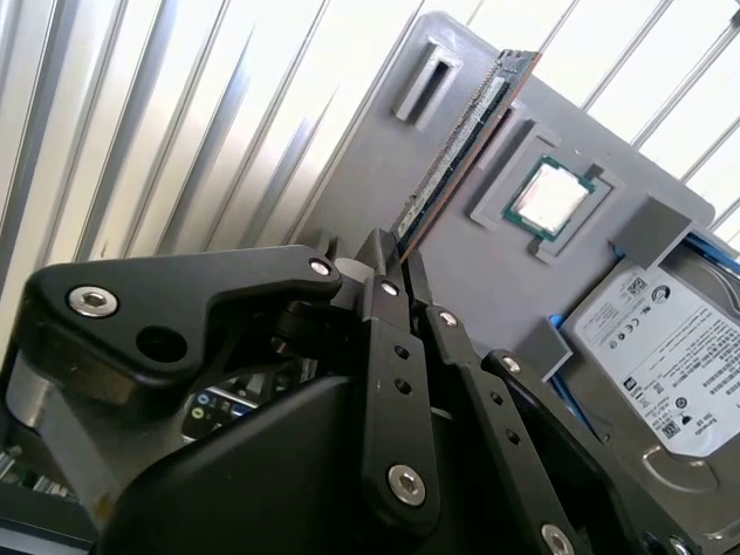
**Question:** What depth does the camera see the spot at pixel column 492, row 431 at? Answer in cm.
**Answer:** 8.0

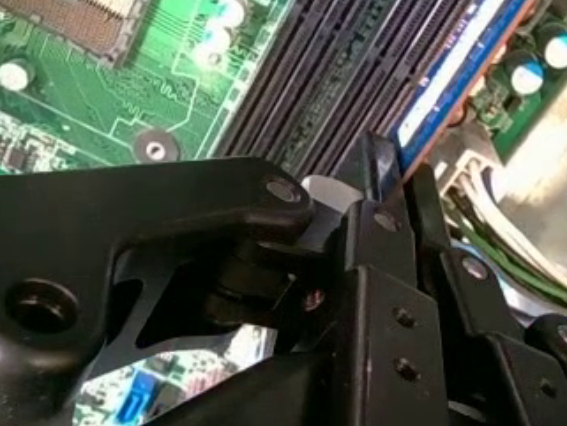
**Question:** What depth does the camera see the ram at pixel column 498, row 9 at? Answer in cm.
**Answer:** 15.0

